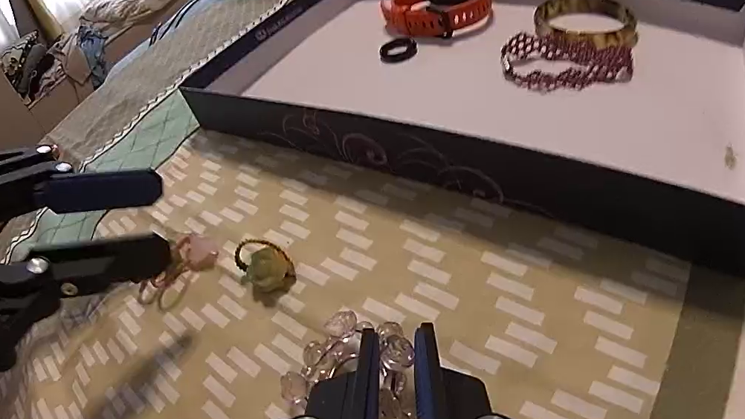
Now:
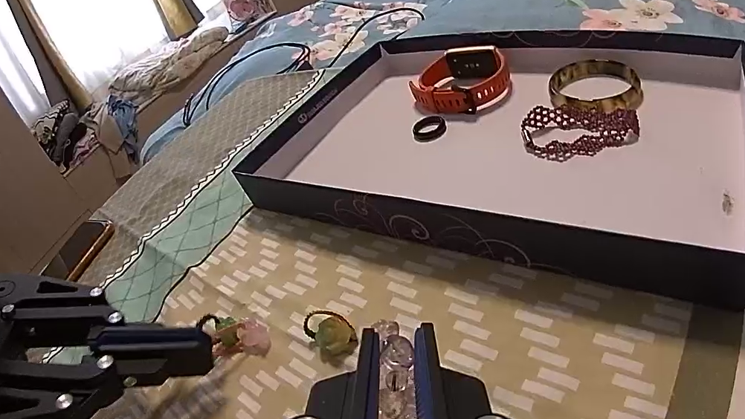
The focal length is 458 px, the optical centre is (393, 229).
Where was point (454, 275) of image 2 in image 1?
[413, 206]
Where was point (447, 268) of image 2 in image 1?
[406, 199]
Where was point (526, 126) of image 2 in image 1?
[507, 53]
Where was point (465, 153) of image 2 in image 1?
[437, 77]
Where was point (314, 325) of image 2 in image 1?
[247, 256]
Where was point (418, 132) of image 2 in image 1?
[386, 54]
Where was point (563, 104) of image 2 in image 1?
[549, 34]
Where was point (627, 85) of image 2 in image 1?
[621, 24]
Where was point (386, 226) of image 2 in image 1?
[339, 148]
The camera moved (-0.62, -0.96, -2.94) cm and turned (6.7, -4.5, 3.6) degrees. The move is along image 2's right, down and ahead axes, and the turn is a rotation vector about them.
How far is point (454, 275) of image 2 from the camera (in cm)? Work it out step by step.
In image 1: (413, 206)
Lens distortion: small
With the camera's turn undone = (413, 206) rotated by (-6.7, 4.5, -3.6) degrees = (449, 257)
Disparity in y = 257 - 275 = -18 px
Pixels from centre = 257 - 229 = 28 px
Depth = (focal length · move down - pixels from centre · move ahead) / disparity = (458 · (-0.96) - 28 · (-2.94)) / (-18) = (-439.68 - (-82.32)) / (-18) = -357.36 / (-18) = 19.9 cm
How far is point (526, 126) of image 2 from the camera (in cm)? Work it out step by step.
In image 1: (507, 53)
Lens distortion: too large to triangulate
Estimated depth ≈ 25.6 cm
